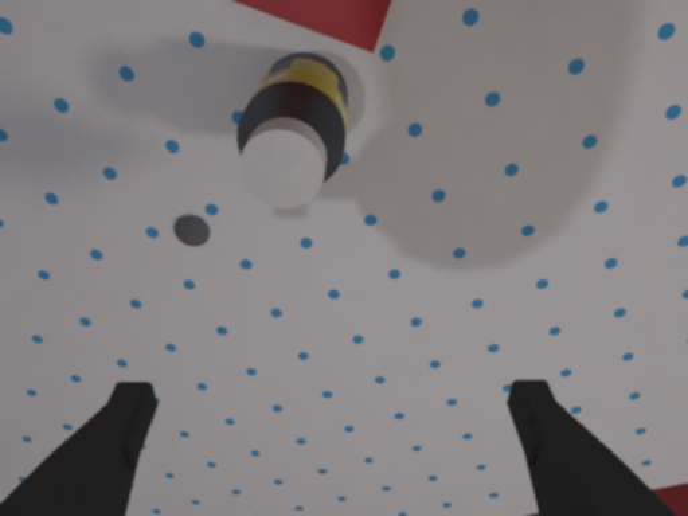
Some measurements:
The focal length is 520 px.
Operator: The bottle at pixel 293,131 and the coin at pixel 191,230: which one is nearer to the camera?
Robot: the bottle
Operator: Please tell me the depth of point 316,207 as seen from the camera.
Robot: 0.294 m
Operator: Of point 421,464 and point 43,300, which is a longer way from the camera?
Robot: point 421,464
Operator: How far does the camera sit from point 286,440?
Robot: 0.405 m
